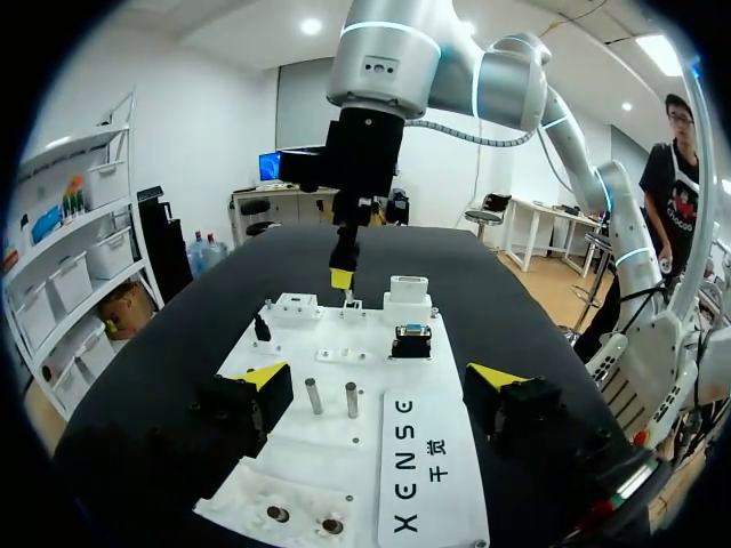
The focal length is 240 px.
Q1. i need the depth for pixel <493, 344>
Use a full sentence.
A1. Relative to the camera, pixel <493, 344> sits at a depth of 0.267 m.

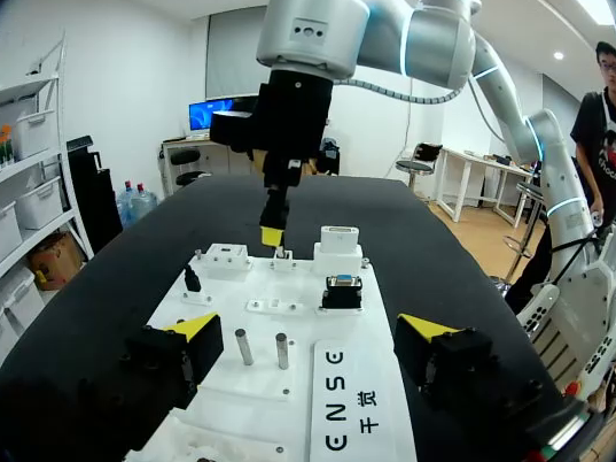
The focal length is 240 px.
Q2. i need the depth for pixel <383, 126>
Use a full sentence.
A2. Relative to the camera, pixel <383, 126> sits at a depth of 2.526 m.

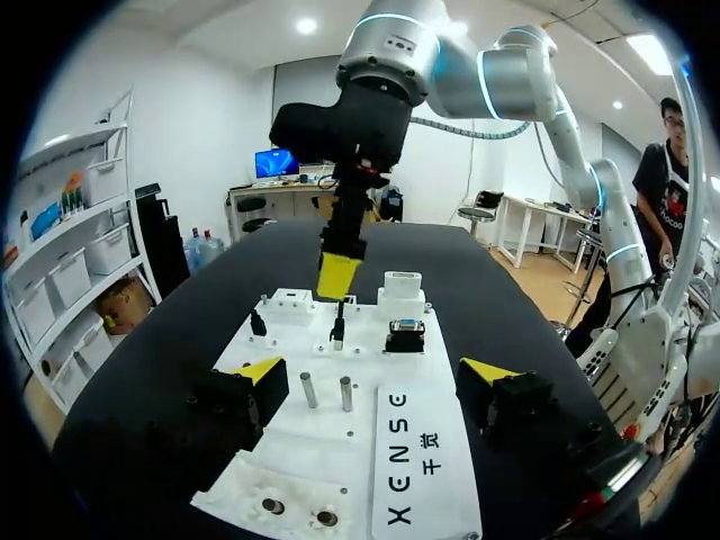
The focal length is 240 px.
Q3. i need the depth for pixel <332, 98>
Use a full sentence.
A3. Relative to the camera, pixel <332, 98> sits at a depth of 2.380 m.

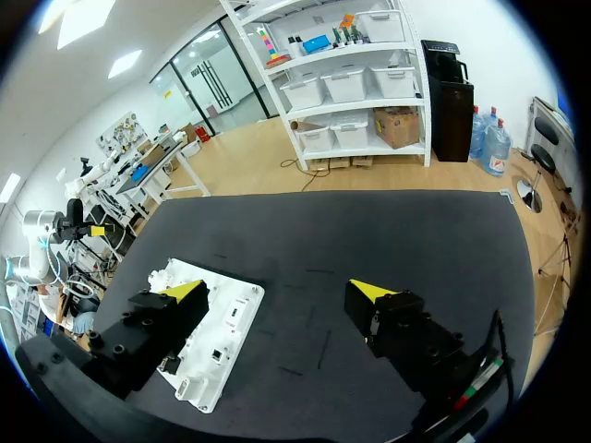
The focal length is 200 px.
Q4. i need the depth for pixel <246, 112>
Use a full sentence.
A4. Relative to the camera, pixel <246, 112> sits at a depth of 3.099 m.

